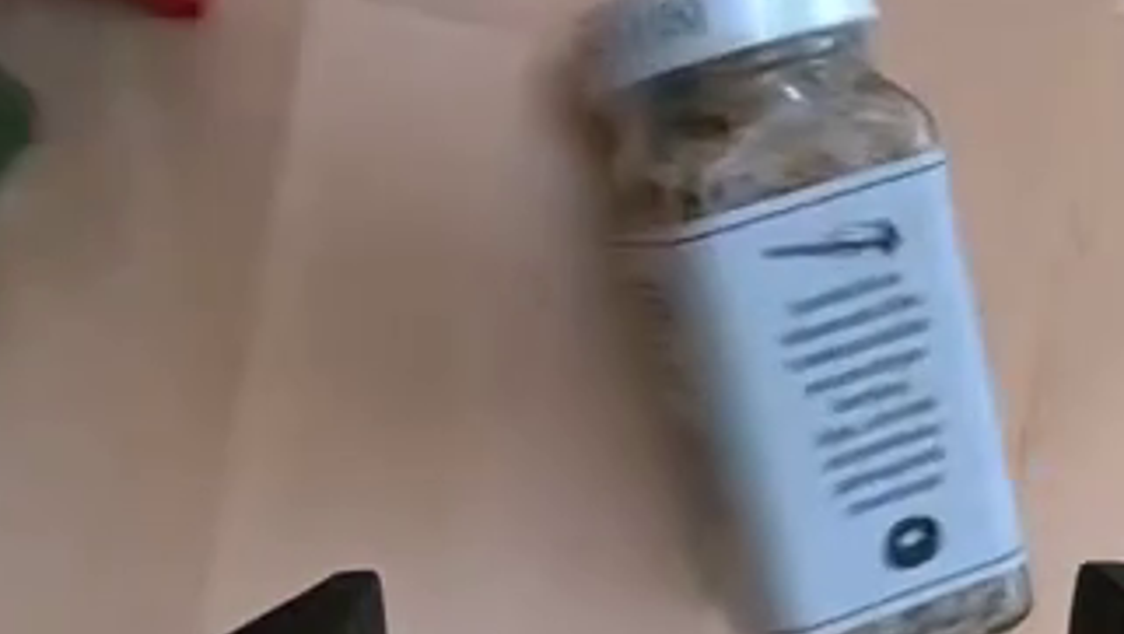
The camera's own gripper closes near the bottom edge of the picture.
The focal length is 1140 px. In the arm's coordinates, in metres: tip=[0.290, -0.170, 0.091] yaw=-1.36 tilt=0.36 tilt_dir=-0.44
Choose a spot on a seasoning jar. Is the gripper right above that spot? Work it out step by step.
Seasoning jar: at (786, 243)
Spot straight below the gripper: (546, 501)
Error right in the image ≈ 0.026 m
Error up in the image ≈ 0.041 m
Image right, in the arm's axes = (cos(yaw), sin(yaw)) = (cos(-1.36), sin(-1.36)) = (0.209, -0.978)
Image up, in the arm's axes = (-sin(yaw), cos(yaw)) = (0.978, 0.209)
Move = error right · image right + error up · image up = 0.026 · (0.209, -0.978) + 0.041 · (0.978, 0.209) = (0.046, -0.017) m
New position = tip + move = (0.290, -0.170) + (0.046, -0.017) = (0.336, -0.187) m
Distance to move = √(0.046² + (-0.017)²) = 0.049 m
Lined up (within 0.02 m)? 0.049 ≥ 0.02, so no
